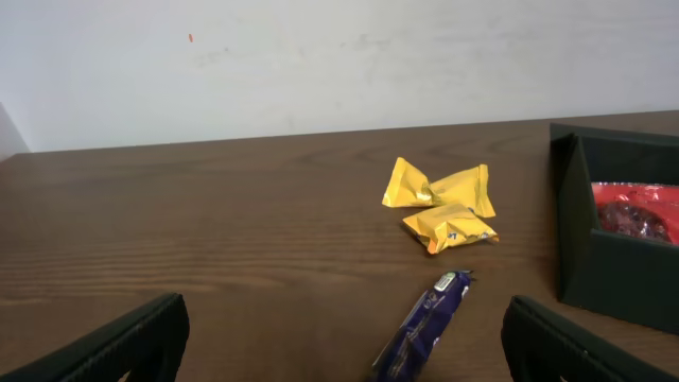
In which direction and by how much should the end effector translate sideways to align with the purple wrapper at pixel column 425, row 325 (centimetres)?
5.8 centimetres right
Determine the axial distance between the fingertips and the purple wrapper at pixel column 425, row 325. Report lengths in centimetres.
approx. 9.9 centimetres
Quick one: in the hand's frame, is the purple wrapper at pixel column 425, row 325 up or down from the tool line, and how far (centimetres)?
11.2 centimetres down
